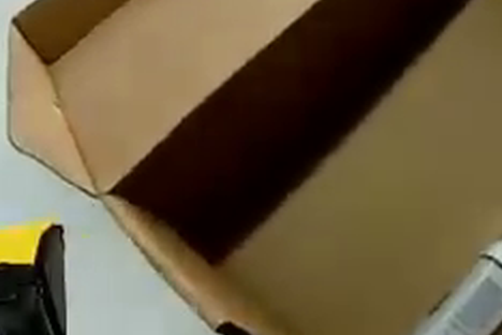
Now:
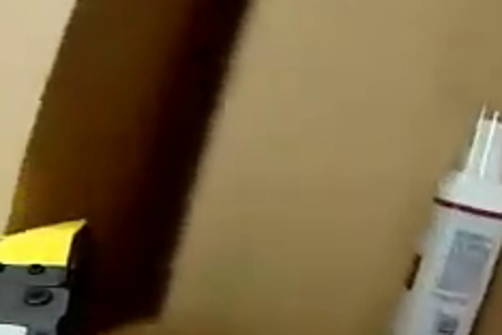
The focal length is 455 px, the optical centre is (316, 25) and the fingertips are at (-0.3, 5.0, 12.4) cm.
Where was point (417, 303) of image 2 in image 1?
[431, 328]
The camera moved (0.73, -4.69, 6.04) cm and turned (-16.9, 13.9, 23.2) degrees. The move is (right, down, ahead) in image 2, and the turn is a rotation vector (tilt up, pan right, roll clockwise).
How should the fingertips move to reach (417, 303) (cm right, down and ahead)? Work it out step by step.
Match in image 1: (431, 328)
Lens distortion: significant, but it mostly cancels in the depth
Without the rotation = (431, 328) rotated by (16.9, -13.9, -23.2) degrees = (381, 119)
Shift in y = 119 - 303 = -184 px
Pixels from centre = 119 - 25 = 94 px
Depth = (focal length · move down - pixels from centre · move ahead) / shift = (455 · (-4.69) - 94 · 6.04) / (-184) = (-2133.95 - 567.76) / (-184) = -2701.71 / (-184) = 14.7 cm
Right of the camera ≈ 3.9 cm
Down from the camera ≈ 10.6 cm
Offset = (right, down, depth) - fingertips = (3.9, 10.6, 14.7) - (-0.3, 5.0, 12.4) = (4.2, 5.6, 2.3) cm
Is that point where the fingertips would close? no
